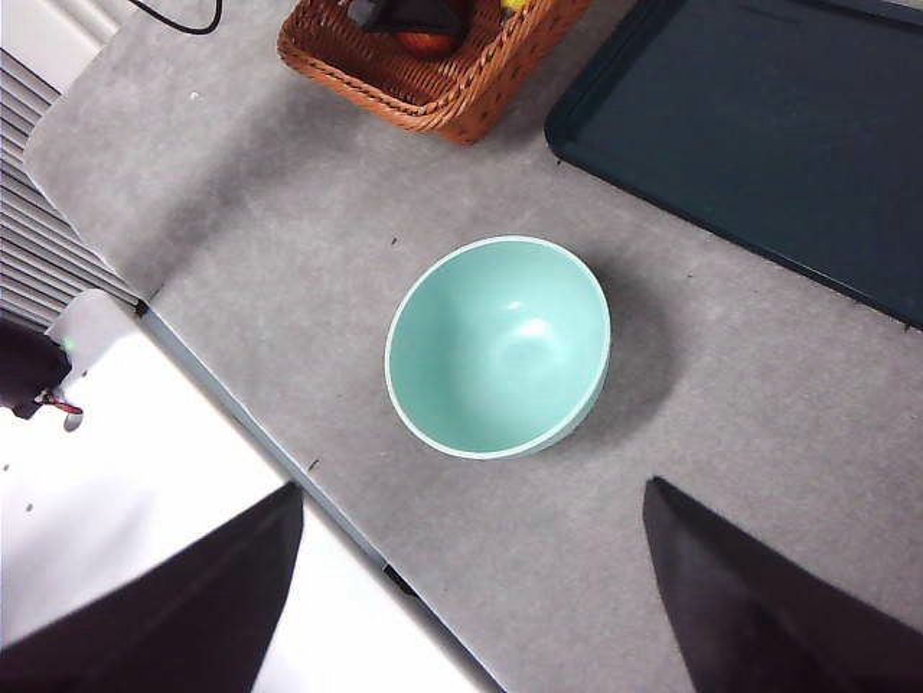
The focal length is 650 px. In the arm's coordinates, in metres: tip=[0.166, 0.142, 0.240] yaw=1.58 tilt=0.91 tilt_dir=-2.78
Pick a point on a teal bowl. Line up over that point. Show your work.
Teal bowl: at (498, 338)
Going straight down, the gripper lands at: (661, 605)
Gap right in the picture: about -0.072 m
Gap up in the picture: about 0.144 m
Picture right, in the arm's axes = (cos(yaw), sin(yaw)) = (cos(1.58), sin(1.58)) = (-0.009, 1.000)
Picture up, in the arm's axes = (-sin(yaw), cos(yaw)) = (-1.000, -0.009)
Move = gap right * picture right + gap up * picture up = -0.072 * (-0.009, 1.000) + 0.144 * (-1.000, -0.009) = (-0.143, -0.073) m
Goal = tip + move = (0.166, 0.142) + (-0.143, -0.073) = (0.023, 0.069) m
Distance to move = sqrt((-0.143)^2 + (-0.073)^2) = 0.161 m
Lined up to begin with (within 0.02 m)? 0.161 >= 0.02, so no
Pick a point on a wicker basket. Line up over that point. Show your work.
Wicker basket: at (456, 97)
Going straight down, the gripper lands at: (661, 605)
Gap right in the picture: about -0.075 m
Gap up in the picture: about 0.279 m
Picture right, in the arm's axes = (cos(yaw), sin(yaw)) = (cos(1.58), sin(1.58)) = (-0.009, 1.000)
Picture up, in the arm's axes = (-sin(yaw), cos(yaw)) = (-1.000, -0.009)
Move = gap right * picture right + gap up * picture up = -0.075 * (-0.009, 1.000) + 0.279 * (-1.000, -0.009) = (-0.278, -0.078) m
Goal = tip + move = (0.166, 0.142) + (-0.278, -0.078) = (-0.112, 0.064) m
Distance to move = sqrt((-0.278)^2 + (-0.078)^2) = 0.289 m
Lined up to begin with (within 0.02 m)? 0.289 >= 0.02, so no
